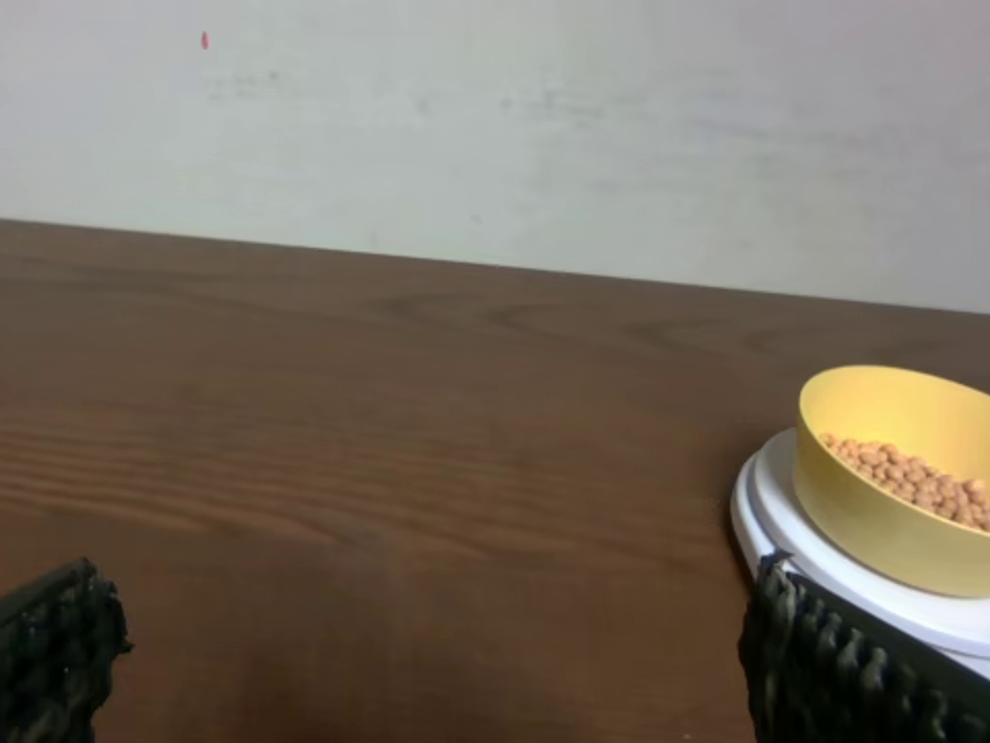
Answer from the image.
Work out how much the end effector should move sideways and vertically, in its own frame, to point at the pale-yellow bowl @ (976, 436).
The in-plane displacement from the gripper axis to the pale-yellow bowl @ (976, 436) amounts to 259 mm right and 96 mm down.
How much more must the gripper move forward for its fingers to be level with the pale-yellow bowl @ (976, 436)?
The axial distance from the jaws to the pale-yellow bowl is 203 mm.
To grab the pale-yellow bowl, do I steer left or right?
Measured against the claw, the pale-yellow bowl lies right.
